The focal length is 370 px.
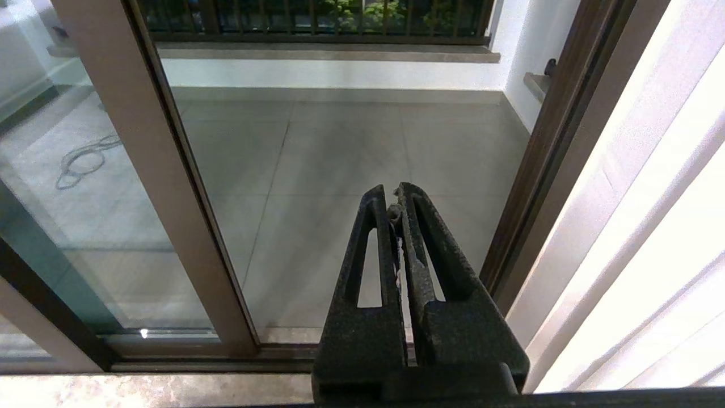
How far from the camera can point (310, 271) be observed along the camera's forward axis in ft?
3.835

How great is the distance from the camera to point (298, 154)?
1.535m

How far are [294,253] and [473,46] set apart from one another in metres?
1.505

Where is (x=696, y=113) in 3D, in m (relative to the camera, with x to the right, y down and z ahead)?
(0.353, -0.095, 0.379)

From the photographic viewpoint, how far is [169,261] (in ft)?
2.518

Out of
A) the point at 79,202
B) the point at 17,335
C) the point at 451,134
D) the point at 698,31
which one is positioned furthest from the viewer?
the point at 451,134

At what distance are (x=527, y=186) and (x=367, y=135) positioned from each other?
3.355 ft

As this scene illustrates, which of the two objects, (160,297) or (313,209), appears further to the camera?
(313,209)

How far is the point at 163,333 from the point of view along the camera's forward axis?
101.9 centimetres

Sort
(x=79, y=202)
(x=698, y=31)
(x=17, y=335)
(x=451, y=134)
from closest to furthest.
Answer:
(x=698, y=31) < (x=79, y=202) < (x=17, y=335) < (x=451, y=134)

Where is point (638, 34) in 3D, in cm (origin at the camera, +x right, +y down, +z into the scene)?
(31.4, -19.3, 40.9)

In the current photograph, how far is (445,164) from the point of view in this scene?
148.0 centimetres

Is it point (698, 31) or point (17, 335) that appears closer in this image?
point (698, 31)

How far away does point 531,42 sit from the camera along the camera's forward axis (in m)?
1.763

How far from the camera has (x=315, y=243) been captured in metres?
1.236

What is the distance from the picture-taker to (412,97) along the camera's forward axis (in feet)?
6.032

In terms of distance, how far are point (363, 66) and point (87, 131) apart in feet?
5.078

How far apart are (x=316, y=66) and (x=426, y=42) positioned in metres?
0.614

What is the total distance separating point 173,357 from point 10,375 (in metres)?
0.463

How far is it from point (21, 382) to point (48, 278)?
1.441 ft

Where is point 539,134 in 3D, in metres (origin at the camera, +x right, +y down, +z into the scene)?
(0.291, -0.113, 0.594)

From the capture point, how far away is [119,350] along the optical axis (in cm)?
104.3

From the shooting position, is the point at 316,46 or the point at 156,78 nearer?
the point at 156,78
